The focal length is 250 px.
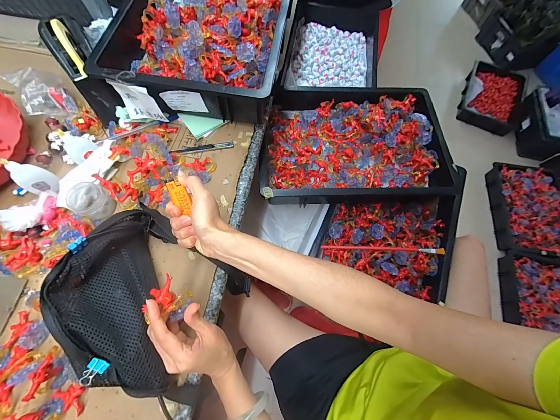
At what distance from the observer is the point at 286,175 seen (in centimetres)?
60.0

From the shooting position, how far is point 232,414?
328mm

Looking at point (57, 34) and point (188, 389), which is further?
point (57, 34)

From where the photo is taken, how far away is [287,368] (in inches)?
20.72

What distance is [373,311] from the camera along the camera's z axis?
11.74 inches

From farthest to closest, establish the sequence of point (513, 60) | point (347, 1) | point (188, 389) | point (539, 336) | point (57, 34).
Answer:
point (513, 60)
point (347, 1)
point (57, 34)
point (188, 389)
point (539, 336)

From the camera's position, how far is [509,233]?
1187 mm

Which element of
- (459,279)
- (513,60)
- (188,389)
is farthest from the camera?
(513,60)

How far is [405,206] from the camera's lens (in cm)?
61.2

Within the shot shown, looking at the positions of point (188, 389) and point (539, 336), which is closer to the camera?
point (539, 336)

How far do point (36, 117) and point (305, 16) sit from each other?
39.04 inches

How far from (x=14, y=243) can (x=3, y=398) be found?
0.723 feet

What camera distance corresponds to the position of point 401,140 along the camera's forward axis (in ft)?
2.081

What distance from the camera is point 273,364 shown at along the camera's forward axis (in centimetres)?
53.3

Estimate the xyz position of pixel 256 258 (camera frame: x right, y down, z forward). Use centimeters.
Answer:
(-2.9, 6.1, 31.2)

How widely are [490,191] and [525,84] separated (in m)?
1.009

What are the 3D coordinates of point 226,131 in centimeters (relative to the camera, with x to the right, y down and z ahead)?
(-10.8, -15.7, 50.1)

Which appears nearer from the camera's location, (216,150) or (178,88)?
(178,88)

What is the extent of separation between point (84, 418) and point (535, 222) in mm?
1703

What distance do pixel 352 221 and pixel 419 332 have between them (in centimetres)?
37.7

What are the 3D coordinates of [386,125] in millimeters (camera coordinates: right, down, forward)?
(276, -220, 648)

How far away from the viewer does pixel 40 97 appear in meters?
0.484

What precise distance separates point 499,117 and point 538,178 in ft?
1.918
